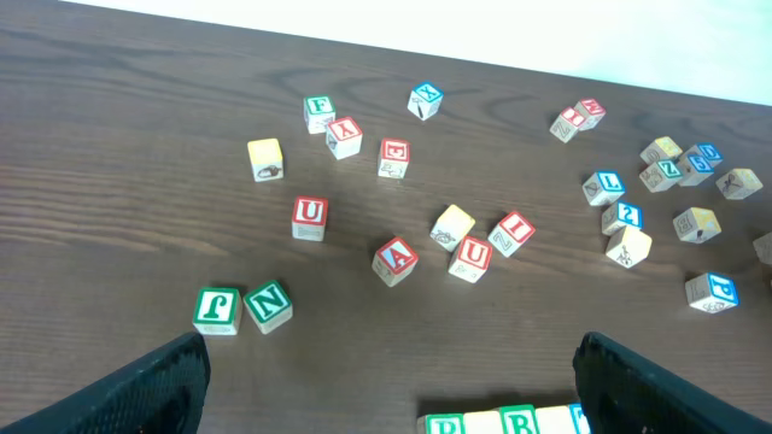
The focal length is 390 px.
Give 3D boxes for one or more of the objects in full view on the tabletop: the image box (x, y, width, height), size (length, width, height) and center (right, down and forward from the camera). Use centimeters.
wooden picture block: [373, 237, 46, 50]; [3.3, 3.3, 3.1]; [0.8, 4.6, 37.5] cm
wooden picture block: [292, 197, 36, 44]; [3.3, 3.1, 3.1]; [-7.4, 0.3, 38.4] cm
wooden picture block: [449, 236, 44, 47]; [3.4, 3.3, 3.2]; [8.3, 4.3, 39.1] cm
wooden picture block: [431, 205, 44, 47]; [3.1, 3.0, 3.2]; [6.7, 1.4, 40.6] cm
wooden picture block: [247, 139, 36, 43]; [3.1, 3.0, 3.2]; [-12.5, -5.8, 41.1] cm
wooden picture block: [606, 225, 47, 44]; [3.4, 2.9, 3.3]; [26.9, 3.5, 43.4] cm
wooden picture block: [326, 117, 37, 43]; [3.4, 3.2, 3.2]; [-4.9, -8.6, 44.5] cm
wooden picture block: [378, 137, 32, 41]; [3.2, 3.1, 3.1]; [0.7, -6.4, 44.3] cm
wooden picture block: [304, 95, 31, 39]; [3.1, 2.9, 3.1]; [-7.8, -11.6, 45.7] cm

